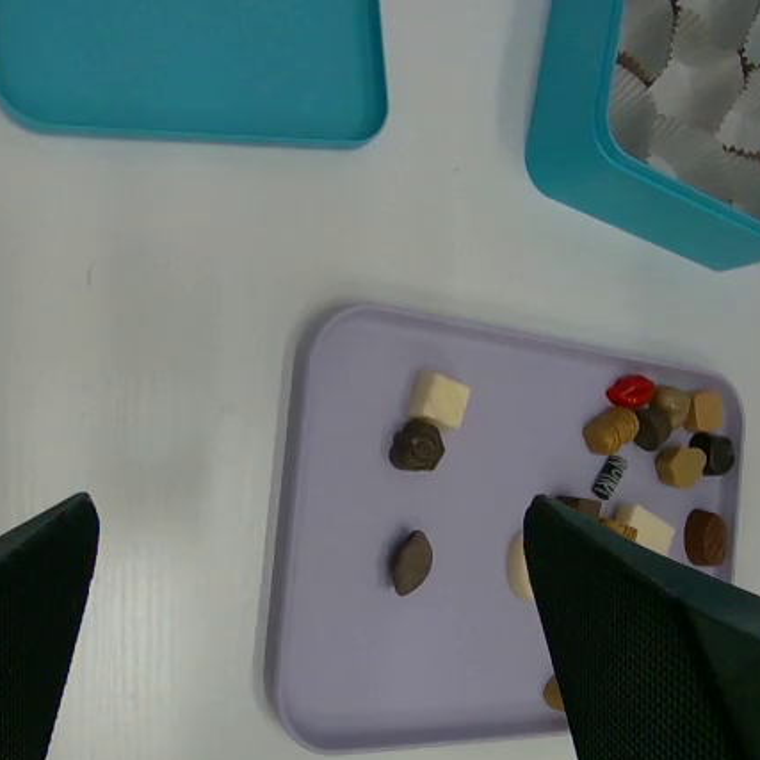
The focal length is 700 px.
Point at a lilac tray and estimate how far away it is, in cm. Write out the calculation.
Location: (372, 668)
Opposite edges: (480, 738), (527, 335)
Size in the image = sqrt((527 - 480)^2 + (738 - 335)^2) = 406 px
Physical size ≈ 22.2 cm
Distance from the camera = focal length * physical size / size in the image = 700 * 22.2 / 406 = 38.3 cm
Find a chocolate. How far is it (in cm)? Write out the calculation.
Location: (417, 445)
Opposite edges: (392, 444), (444, 444)
Size in the image = 444 - 392 = 52 px
Physical size ≈ 2.6 cm
Distance from the camera = focal length * physical size / size in the image = 700 * 2.6 / 52 = 35.0 cm
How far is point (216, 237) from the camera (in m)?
0.324
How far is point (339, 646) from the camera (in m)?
0.346
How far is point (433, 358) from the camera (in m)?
0.368
